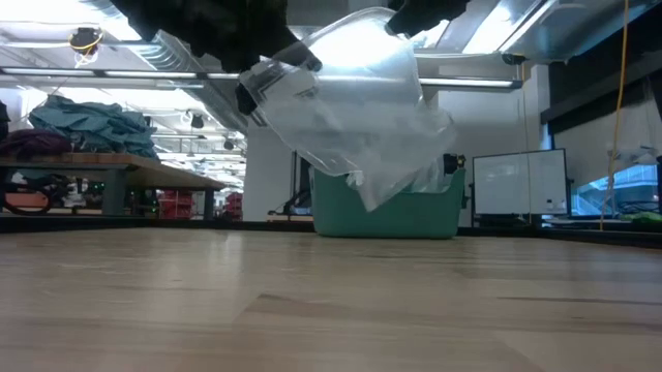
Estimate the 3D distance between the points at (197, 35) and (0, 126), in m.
0.269
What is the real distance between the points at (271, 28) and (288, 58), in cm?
3.9
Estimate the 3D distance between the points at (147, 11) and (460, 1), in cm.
33.5
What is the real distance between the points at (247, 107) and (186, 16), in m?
0.115
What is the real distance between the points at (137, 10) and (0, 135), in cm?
22.7
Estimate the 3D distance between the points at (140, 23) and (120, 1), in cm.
4.0
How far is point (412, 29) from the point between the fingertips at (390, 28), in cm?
2.8
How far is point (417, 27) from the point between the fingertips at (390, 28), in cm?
3.2
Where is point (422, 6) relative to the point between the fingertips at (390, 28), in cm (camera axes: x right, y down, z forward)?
3.3, -2.1, -0.6
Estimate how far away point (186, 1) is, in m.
0.351
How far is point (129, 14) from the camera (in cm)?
36.6
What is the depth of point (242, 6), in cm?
32.7
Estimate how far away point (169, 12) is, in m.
0.356
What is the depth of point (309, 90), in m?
0.378
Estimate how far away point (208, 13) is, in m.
0.348
